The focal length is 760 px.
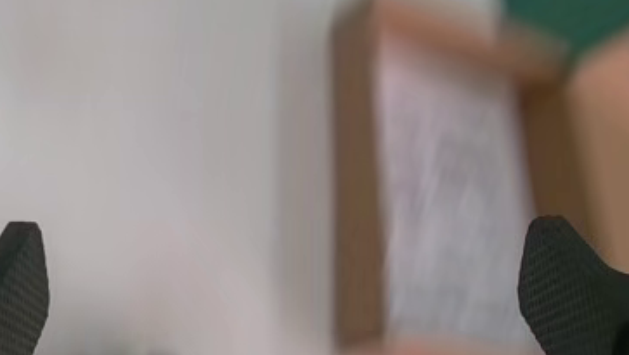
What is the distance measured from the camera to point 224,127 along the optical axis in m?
0.43

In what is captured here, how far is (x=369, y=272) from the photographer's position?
1.391ft

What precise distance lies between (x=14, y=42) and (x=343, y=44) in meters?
0.22

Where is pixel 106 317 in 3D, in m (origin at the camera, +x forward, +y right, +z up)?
(0.346, -0.098, -0.066)

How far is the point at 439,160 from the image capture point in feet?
1.71

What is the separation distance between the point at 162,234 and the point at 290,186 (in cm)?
9.1

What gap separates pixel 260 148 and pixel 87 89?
0.11 m

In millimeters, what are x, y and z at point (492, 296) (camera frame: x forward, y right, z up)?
(497, 113, -77)

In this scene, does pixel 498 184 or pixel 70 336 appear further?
pixel 498 184

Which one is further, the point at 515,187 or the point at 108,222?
the point at 515,187

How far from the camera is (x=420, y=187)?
50.0 centimetres

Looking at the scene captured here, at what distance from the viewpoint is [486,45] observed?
0.55 m

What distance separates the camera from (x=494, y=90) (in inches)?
23.22

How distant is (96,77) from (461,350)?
0.813 ft

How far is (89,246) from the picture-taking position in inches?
14.02

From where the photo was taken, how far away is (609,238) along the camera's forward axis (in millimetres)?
517

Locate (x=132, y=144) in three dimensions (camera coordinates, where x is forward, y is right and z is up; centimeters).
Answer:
(39.3, -9.7, 1.7)

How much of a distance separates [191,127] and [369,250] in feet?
0.40

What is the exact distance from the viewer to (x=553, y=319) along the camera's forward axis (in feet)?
0.47

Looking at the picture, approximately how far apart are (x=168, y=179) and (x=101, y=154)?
38 millimetres
